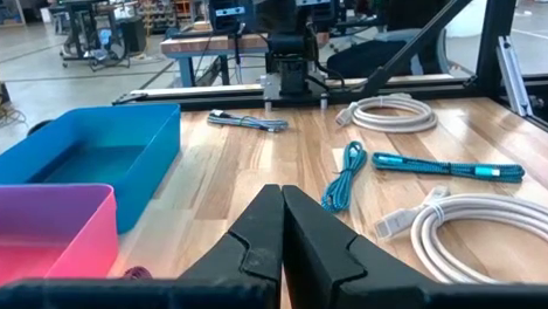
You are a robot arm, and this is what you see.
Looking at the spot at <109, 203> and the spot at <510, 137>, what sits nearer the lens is the spot at <109, 203>.
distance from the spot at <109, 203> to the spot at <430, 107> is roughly 584mm
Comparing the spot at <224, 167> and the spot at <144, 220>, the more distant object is the spot at <224, 167>.
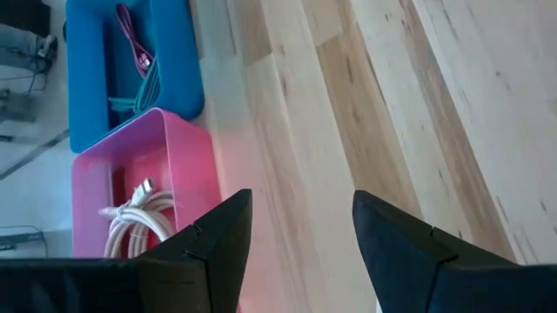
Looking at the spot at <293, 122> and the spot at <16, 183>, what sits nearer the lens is the spot at <293, 122>.
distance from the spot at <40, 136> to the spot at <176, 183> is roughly 3196mm
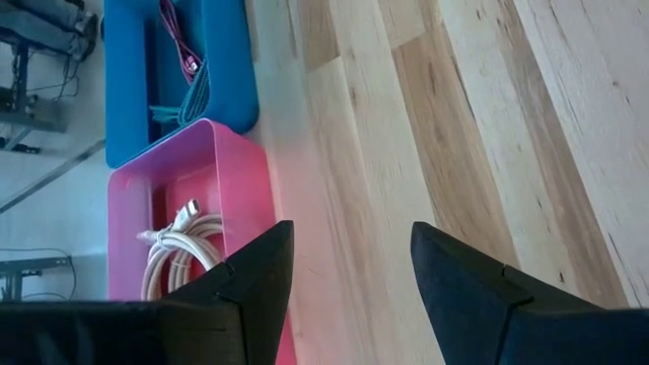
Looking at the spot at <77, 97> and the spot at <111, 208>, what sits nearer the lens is the spot at <111, 208>.
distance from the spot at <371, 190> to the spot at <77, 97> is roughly 3345mm
